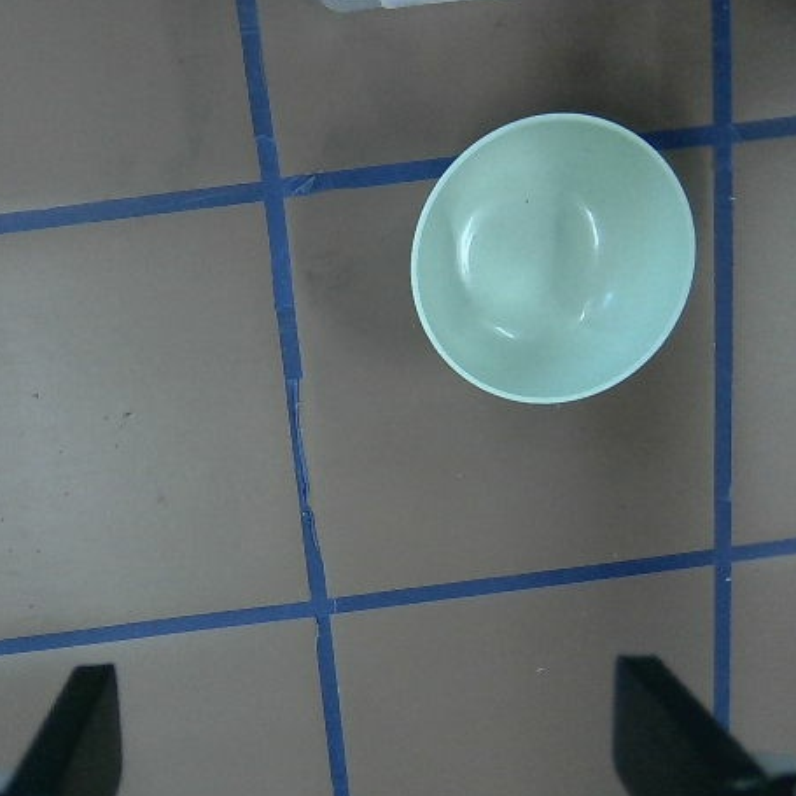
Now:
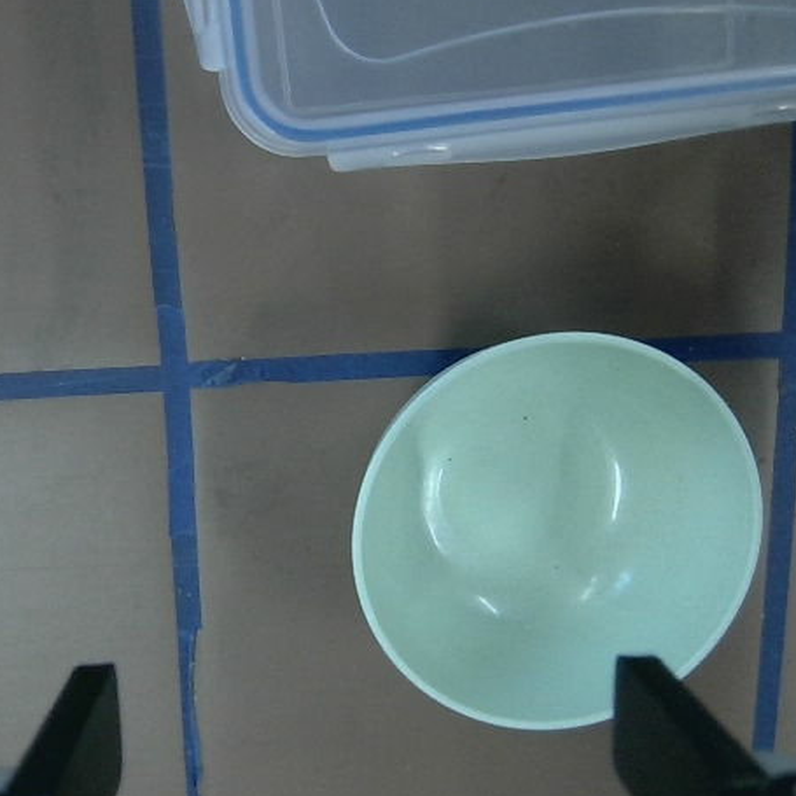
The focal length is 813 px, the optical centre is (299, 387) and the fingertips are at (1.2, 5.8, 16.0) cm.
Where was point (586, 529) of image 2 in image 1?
[576, 278]
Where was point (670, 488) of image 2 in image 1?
[633, 241]
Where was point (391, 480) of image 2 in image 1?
[433, 245]
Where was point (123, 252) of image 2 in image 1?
[229, 99]
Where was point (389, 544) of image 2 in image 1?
[436, 288]
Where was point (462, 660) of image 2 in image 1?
[495, 366]
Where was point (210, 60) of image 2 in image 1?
out of view
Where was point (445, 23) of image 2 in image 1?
out of view
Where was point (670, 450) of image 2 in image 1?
[631, 209]
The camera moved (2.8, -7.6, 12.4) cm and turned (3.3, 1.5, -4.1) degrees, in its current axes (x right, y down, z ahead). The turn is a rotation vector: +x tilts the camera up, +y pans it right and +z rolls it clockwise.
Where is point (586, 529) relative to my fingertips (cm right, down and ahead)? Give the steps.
Same point in image 1: (576, 278)
Lens distortion: small
With the camera's turn undone = (576, 278) rotated by (-3.3, -1.5, 4.1) degrees = (556, 345)
Disparity in y = 345 - 529 = -184 px
Pixels from centre = 345 - 387 = -42 px
Depth = (focal length * move down - pixels from centre * move ahead) / disparity = (813 * (-7.6) - (-42) * 12.4) / (-184) = (-6178.8 - (-520.8)) / (-184) = -5658 / (-184) = 30.8 cm
Right of the camera = (x - centre x) * depth / focal length = (586 - 299) * 30.8 / 813 = 10.9 cm
Down from the camera = (y - centre y) * depth / focal length = (529 - 387) * 30.8 / 813 = 5.4 cm
Offset = (right, down, depth) - fingertips = (10.9, 5.4, 30.8) - (1.2, 5.8, 16.0) = (9.7, -0.4, 14.8) cm
Between the fingers? no
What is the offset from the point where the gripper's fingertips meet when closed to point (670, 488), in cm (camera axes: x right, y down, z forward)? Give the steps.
Same point in image 1: (633, 241)
Lens distortion: small
With the camera's turn undone = (633, 241) rotated by (-3.3, -1.5, 4.1) degrees = (614, 313)
Disparity in y = 313 - 488 = -175 px
Pixels from centre = 313 - 387 = -74 px
Depth = (focal length * move down - pixels from centre * move ahead) / disparity = (813 * (-7.6) - (-74) * 12.4) / (-175) = (-6178.8 - (-917.6)) / (-175) = -5261.2 / (-175) = 30.1 cm
Right of the camera = (x - centre x) * depth / focal length = (670 - 299) * 30.1 / 813 = 13.7 cm
Down from the camera = (y - centre y) * depth / focal length = (488 - 387) * 30.1 / 813 = 3.7 cm
Offset = (right, down, depth) - fingertips = (13.7, 3.7, 30.1) - (1.2, 5.8, 16.0) = (12.5, -2.1, 14.1) cm
Between the fingers? no
